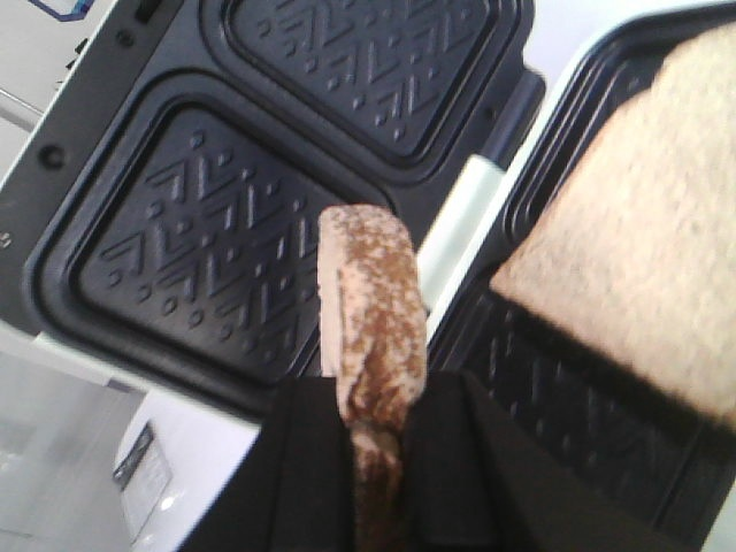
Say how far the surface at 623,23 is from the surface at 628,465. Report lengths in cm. approx. 21.3 centimetres
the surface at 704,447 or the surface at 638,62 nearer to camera the surface at 704,447
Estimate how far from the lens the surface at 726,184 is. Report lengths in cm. approx. 19.2 centimetres
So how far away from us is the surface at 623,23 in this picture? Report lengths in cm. approx. 28.4 centimetres
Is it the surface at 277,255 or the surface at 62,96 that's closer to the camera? the surface at 62,96
